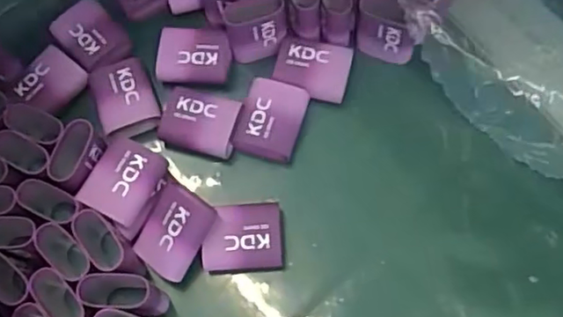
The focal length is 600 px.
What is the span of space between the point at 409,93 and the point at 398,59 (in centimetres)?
2.1

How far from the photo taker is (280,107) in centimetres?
34.0

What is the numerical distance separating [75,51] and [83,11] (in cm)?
2.8

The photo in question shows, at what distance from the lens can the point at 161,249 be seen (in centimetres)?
31.0

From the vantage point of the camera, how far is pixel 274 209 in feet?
1.064

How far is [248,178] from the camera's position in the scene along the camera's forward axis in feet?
1.156

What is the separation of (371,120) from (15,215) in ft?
0.657

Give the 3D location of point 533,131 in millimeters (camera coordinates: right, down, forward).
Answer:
(138, -15, 330)

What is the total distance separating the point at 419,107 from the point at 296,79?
0.242 ft

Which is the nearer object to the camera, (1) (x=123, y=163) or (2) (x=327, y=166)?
(1) (x=123, y=163)

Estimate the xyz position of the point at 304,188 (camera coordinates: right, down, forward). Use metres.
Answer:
(0.014, 0.018, 0.351)

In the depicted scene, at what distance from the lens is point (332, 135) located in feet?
1.161

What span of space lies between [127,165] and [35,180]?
0.154 ft

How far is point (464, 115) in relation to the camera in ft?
1.124

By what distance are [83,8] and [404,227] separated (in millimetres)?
234

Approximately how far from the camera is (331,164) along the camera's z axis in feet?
1.153

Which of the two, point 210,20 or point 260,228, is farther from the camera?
point 210,20

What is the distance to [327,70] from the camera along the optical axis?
349 millimetres

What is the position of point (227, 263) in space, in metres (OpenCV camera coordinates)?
(-0.028, 0.055, 0.316)

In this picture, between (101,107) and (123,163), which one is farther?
(101,107)

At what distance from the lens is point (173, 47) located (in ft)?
1.173
